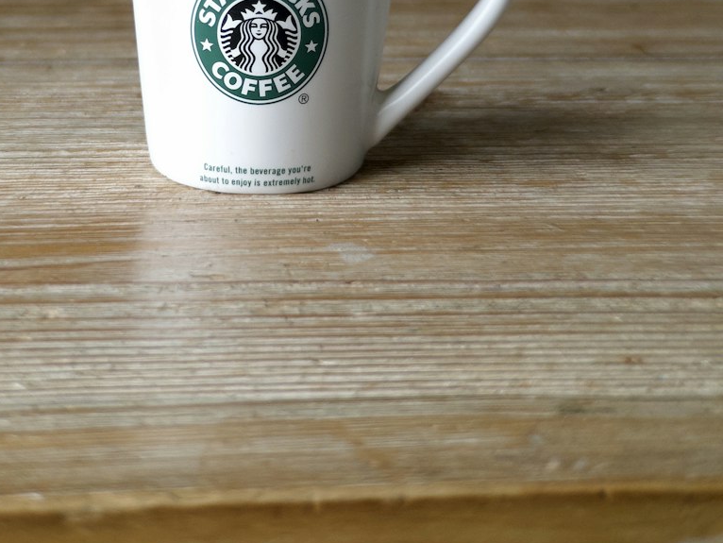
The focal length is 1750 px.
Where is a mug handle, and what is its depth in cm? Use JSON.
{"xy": [473, 20], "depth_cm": 42.9}
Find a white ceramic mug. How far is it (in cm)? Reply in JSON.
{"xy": [280, 8], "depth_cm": 39.7}
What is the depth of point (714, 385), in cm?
33.7
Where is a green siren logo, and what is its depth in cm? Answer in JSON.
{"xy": [259, 32], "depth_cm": 39.8}
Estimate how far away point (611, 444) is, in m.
0.321
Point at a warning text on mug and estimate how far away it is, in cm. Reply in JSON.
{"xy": [257, 176], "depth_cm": 41.1}
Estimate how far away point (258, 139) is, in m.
0.407
